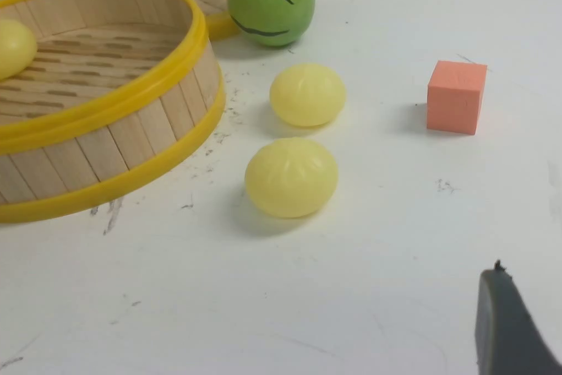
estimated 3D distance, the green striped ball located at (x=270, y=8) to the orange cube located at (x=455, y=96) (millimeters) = 175
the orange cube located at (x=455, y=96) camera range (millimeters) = 330
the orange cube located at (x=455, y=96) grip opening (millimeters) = 36
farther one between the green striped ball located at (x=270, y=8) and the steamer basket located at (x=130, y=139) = green striped ball
